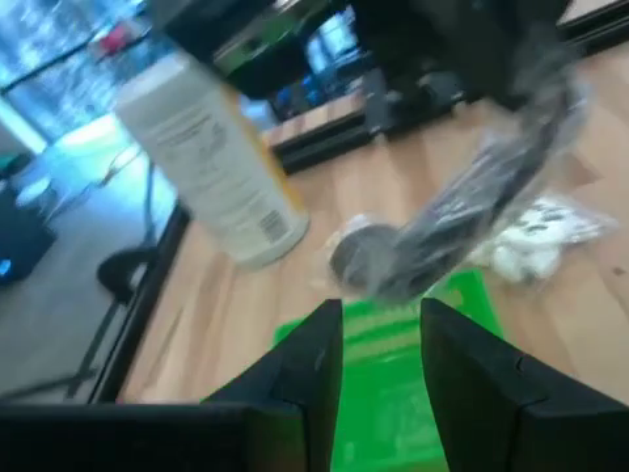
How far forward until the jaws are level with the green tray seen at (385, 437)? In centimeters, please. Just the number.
12.2
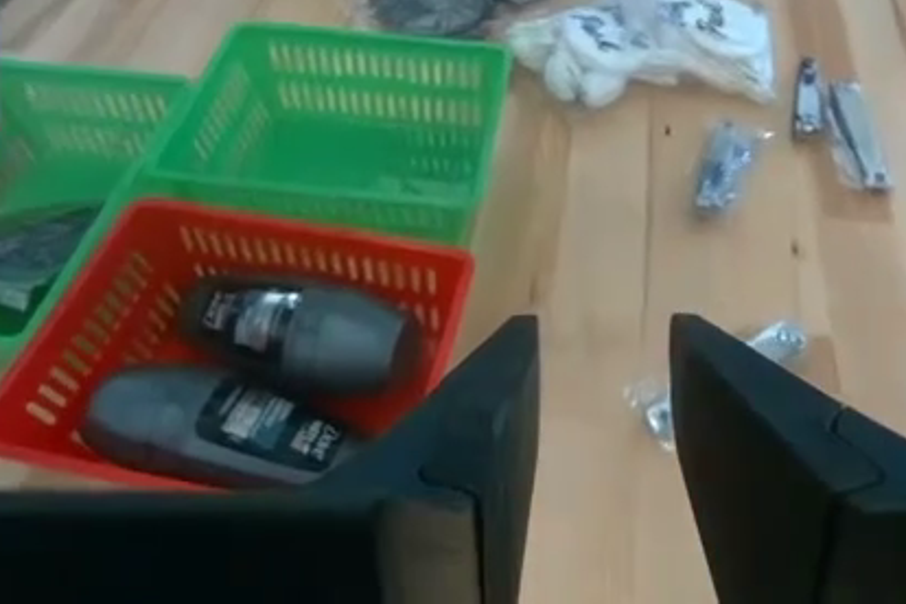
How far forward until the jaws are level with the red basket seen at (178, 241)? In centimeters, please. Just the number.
19.1
